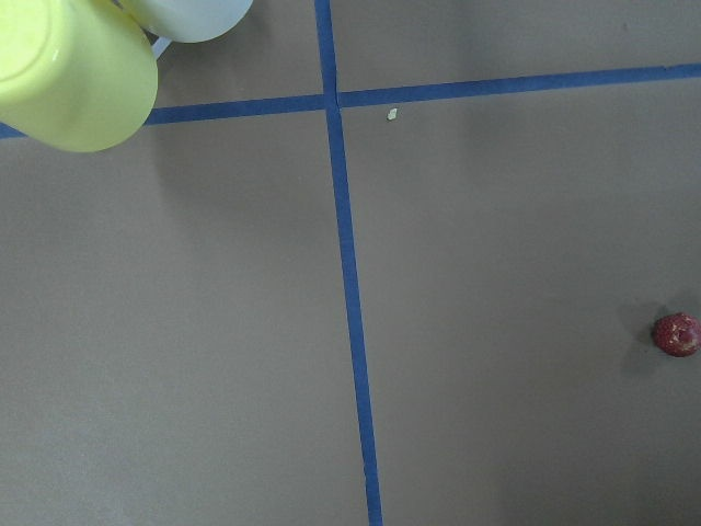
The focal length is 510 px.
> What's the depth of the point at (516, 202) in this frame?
356 mm
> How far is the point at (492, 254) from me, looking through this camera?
359 mm
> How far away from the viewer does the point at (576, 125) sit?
353 mm
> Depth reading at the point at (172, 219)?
337 mm
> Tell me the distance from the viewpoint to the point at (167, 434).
353 mm
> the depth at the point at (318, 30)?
332 mm
